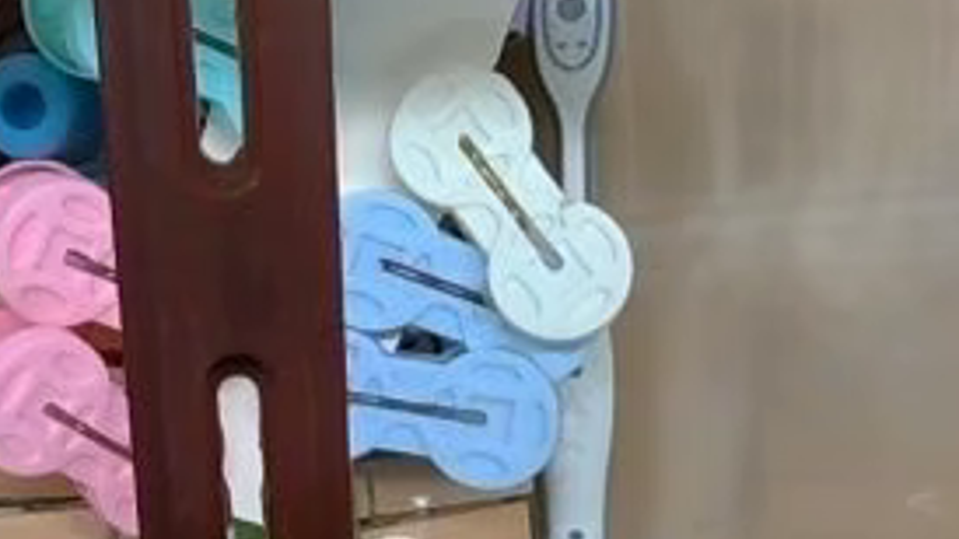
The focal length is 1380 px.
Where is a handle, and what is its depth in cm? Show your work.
Position in the image: (260, 152)
Opposite edges: (117, 276), (336, 258)
Size in pixels = √((336 - 117)² + (276 - 258)²) = 220 px
True size ≈ 2.0 cm
Depth = focal length · true size / size in pixels = 1380 · 2.0 / 220 = 12.5 cm
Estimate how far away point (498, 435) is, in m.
0.243
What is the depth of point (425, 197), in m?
0.240
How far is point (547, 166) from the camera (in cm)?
26.6
